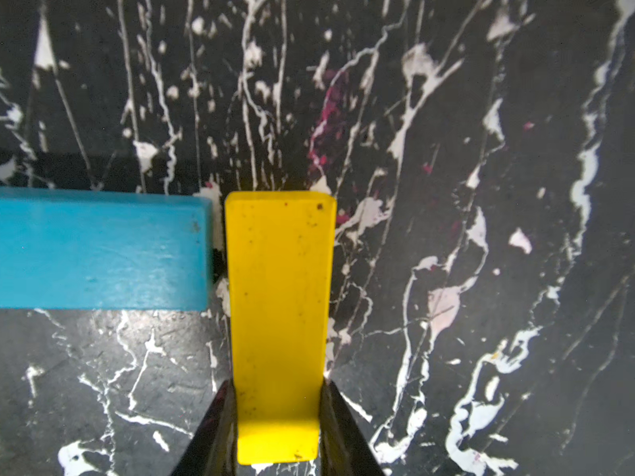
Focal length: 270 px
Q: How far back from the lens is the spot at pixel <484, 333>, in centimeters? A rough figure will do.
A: 12 centimeters.
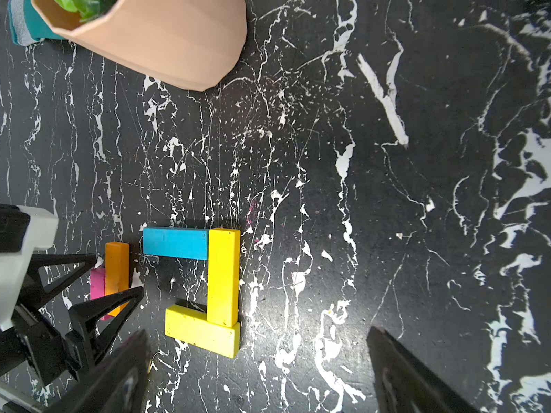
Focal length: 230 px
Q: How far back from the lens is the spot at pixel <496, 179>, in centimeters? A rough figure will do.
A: 17 centimeters.
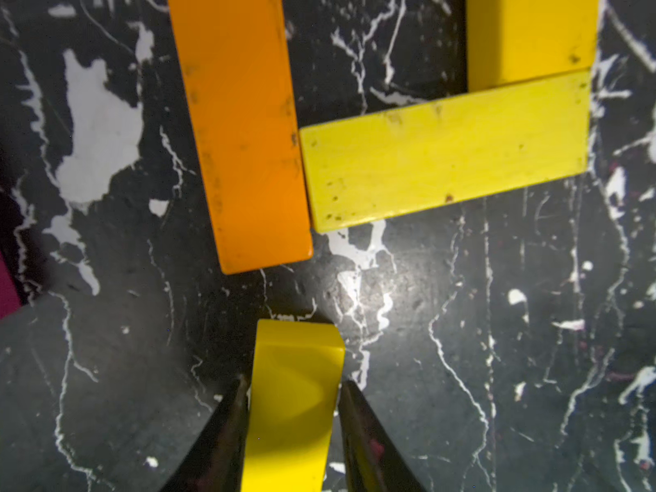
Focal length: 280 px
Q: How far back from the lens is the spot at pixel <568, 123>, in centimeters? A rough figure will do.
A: 9 centimeters.
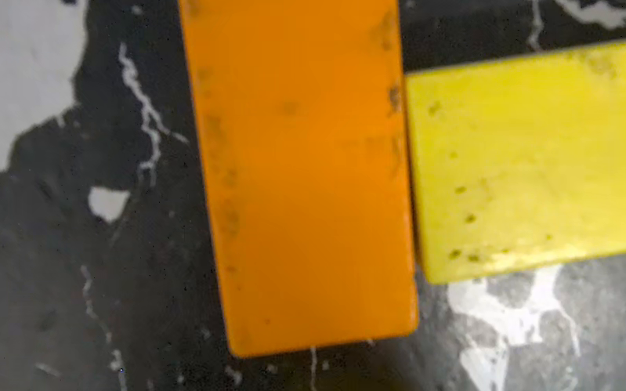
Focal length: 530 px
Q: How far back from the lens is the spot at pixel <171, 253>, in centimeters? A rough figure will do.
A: 9 centimeters.
